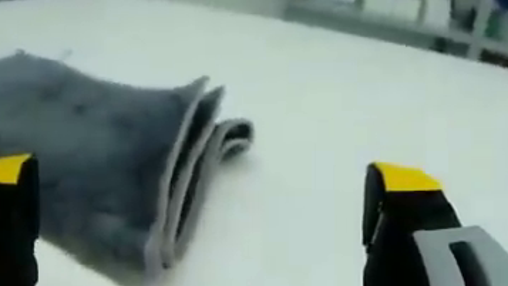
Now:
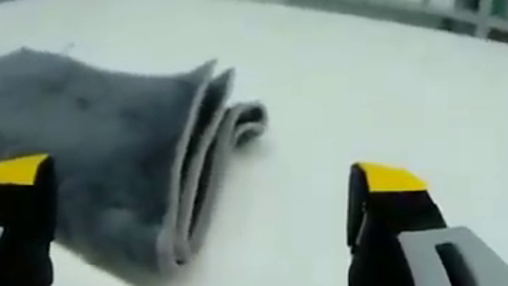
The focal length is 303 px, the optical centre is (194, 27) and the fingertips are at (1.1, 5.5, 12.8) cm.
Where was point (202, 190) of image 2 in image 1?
[189, 201]
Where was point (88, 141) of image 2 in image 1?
[82, 148]
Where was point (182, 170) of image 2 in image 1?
[171, 181]
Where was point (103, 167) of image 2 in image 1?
[95, 173]
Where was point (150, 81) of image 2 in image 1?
[143, 93]
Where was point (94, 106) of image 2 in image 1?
[88, 114]
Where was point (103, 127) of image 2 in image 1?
[96, 135]
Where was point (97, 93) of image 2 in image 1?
[91, 101]
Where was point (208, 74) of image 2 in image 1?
[199, 91]
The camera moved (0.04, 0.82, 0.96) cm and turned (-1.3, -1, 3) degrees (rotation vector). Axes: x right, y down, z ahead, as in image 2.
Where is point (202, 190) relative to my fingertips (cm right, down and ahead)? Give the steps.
Same point in image 1: (189, 201)
Lens distortion: too large to triangulate
Depth ≈ 16.6 cm
Right of the camera ≈ 0.5 cm
Down from the camera ≈ 10.0 cm
Offset = (right, down, depth) − fingertips = (0.5, 10.0, 16.6) − (1.1, 5.5, 12.8) = (-0.6, 4.5, 3.8) cm
Is that point where the fingertips would close? no
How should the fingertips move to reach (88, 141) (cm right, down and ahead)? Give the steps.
Same point in image 1: (82, 148)
Lens distortion: too large to triangulate
Depth ≈ 18.1 cm
Right of the camera ≈ -6.9 cm
Down from the camera ≈ 7.5 cm
Offset = (right, down, depth) − fingertips = (-6.9, 7.5, 18.1) − (1.1, 5.5, 12.8) = (-8.0, 2.0, 5.3) cm
Is that point where the fingertips would close? no
